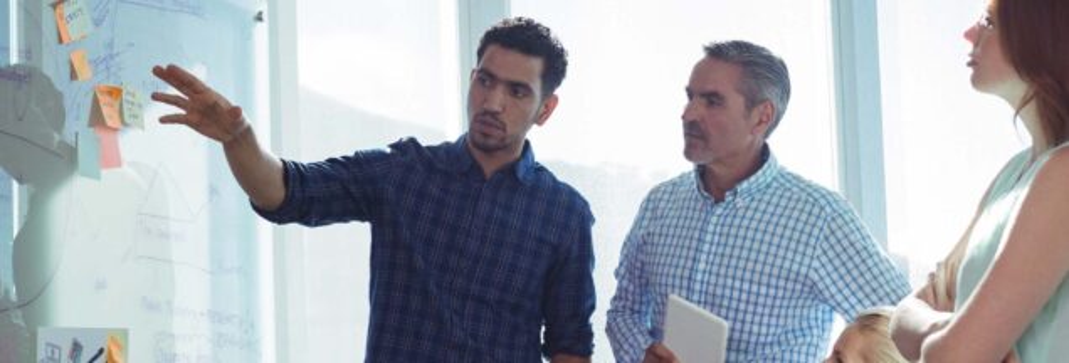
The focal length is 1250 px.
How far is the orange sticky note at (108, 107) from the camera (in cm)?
236.5
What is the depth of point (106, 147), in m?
2.370
